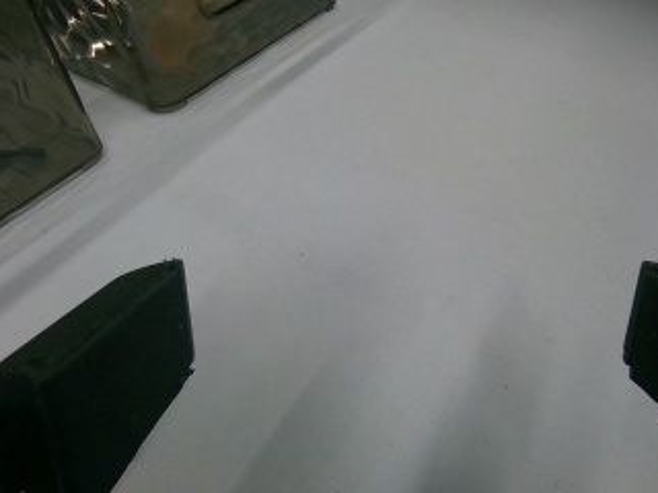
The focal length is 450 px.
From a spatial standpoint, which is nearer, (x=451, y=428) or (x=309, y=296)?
(x=451, y=428)

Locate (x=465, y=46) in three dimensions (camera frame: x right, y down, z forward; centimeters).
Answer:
(8.2, -12.0, 26.1)

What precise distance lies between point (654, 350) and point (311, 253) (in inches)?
4.47

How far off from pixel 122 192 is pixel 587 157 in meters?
0.204

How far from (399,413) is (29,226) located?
14.8 centimetres

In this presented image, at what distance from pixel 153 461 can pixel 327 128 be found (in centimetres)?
15.0

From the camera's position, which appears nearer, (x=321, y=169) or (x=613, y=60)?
(x=321, y=169)

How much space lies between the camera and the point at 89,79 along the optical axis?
22.9 cm

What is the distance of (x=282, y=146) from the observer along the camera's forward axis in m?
0.202

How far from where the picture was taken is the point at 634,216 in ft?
0.575

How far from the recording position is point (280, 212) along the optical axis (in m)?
0.177

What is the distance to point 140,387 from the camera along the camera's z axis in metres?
0.074

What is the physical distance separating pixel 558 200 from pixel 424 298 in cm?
8.0

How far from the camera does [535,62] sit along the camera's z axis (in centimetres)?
25.1

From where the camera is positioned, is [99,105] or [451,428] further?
[99,105]

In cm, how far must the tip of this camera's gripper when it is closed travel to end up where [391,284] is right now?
4.4

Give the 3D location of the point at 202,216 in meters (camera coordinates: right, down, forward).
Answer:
(-0.048, -0.011, 0.176)

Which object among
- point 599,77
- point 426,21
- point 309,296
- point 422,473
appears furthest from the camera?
point 426,21

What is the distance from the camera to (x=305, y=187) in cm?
18.5

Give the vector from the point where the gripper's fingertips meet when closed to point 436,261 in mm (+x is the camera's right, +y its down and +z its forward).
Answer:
(20, -2, 49)

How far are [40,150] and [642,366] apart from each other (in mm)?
196

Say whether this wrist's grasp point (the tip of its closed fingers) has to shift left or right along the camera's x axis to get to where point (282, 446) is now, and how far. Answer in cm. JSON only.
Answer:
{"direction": "left", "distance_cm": 3.2}

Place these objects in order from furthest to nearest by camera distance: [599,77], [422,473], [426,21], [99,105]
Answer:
1. [426,21]
2. [599,77]
3. [99,105]
4. [422,473]

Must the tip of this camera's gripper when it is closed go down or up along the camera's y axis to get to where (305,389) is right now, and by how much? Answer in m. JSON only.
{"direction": "down", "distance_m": 0.035}

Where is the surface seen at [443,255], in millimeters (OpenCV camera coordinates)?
(43, 3, 163)

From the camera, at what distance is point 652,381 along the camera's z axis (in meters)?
0.069

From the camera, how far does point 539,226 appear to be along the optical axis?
172 mm
